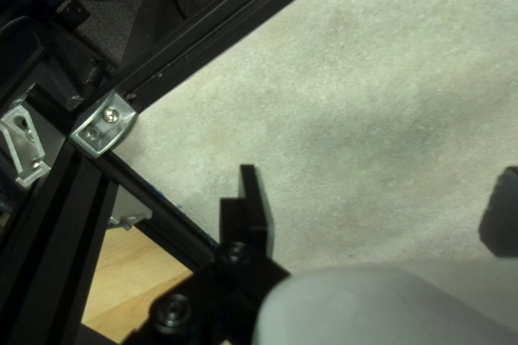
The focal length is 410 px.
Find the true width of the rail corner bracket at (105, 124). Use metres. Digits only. 0.020
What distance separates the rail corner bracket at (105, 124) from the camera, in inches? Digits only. 8.9
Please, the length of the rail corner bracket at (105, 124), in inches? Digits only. 1.4
